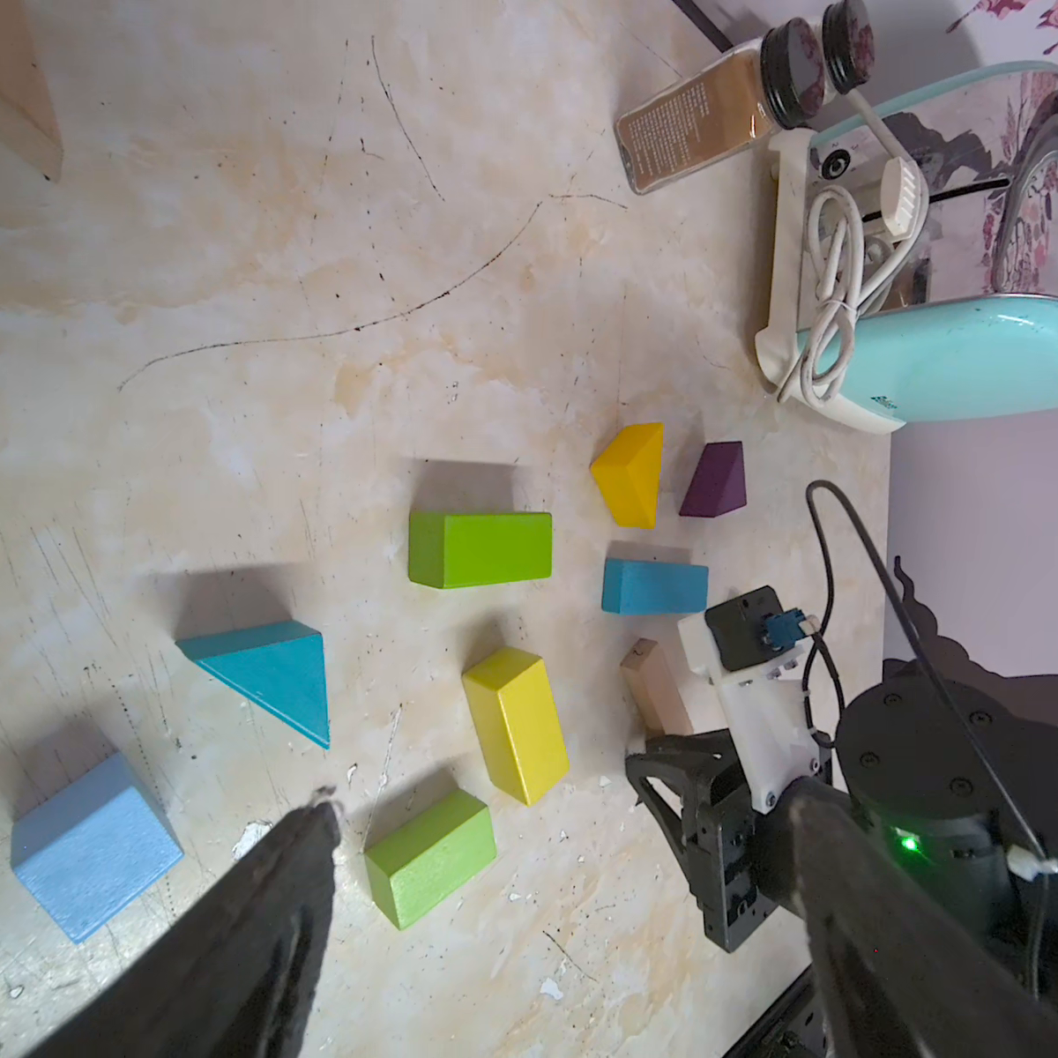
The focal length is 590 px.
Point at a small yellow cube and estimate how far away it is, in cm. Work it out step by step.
Location: (510, 696)
Edges: (477, 737), (557, 715)
Size in the image = √((557 - 477)² + (737 - 715)²) = 83 px
Real size ≈ 3.9 cm
Depth = focal length · real size / size in the image = 590 · 3.9 / 83 = 27.7 cm
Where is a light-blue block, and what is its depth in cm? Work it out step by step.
Location: (93, 843)
Edges: (55, 795), (131, 901)
Size in the image = √((131 - 55)² + (901 - 795)²) = 130 px
Real size ≈ 3.7 cm
Depth = focal length · real size / size in the image = 590 · 3.7 / 130 = 16.8 cm
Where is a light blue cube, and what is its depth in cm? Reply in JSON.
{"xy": [639, 585], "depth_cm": 35.2}
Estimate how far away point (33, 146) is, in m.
0.168
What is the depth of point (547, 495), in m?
0.320
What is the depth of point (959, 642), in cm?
69.2
